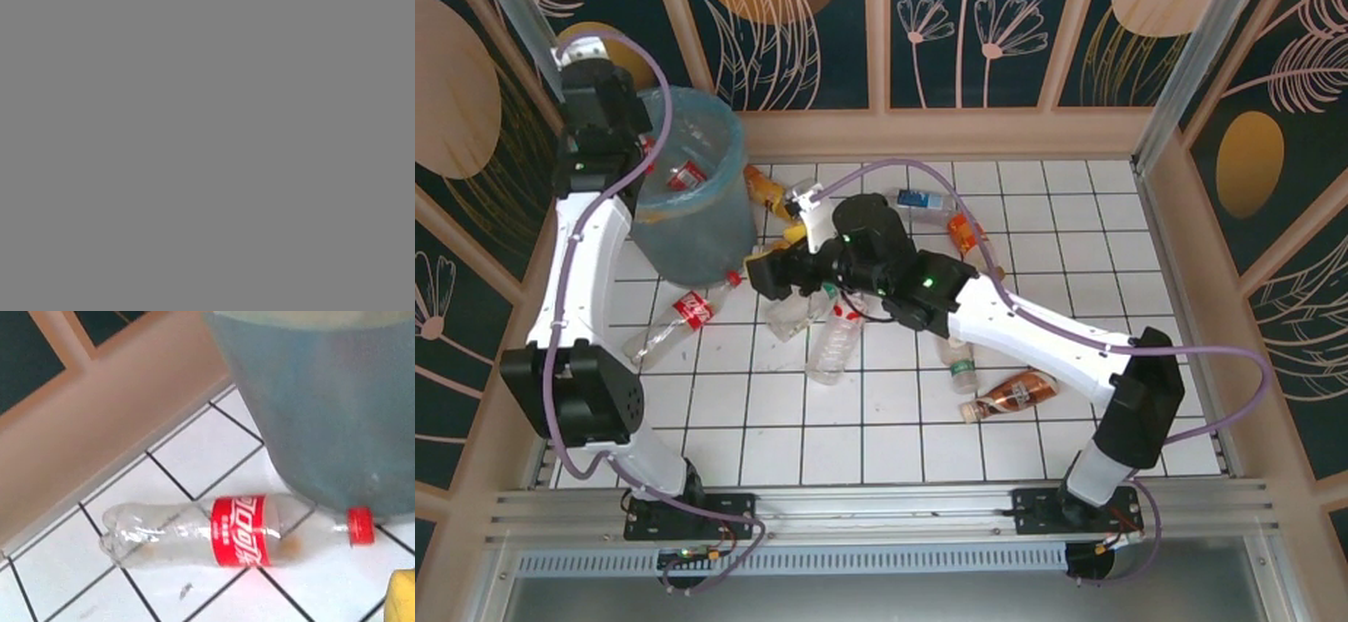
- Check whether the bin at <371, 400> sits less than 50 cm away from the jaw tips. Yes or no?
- yes
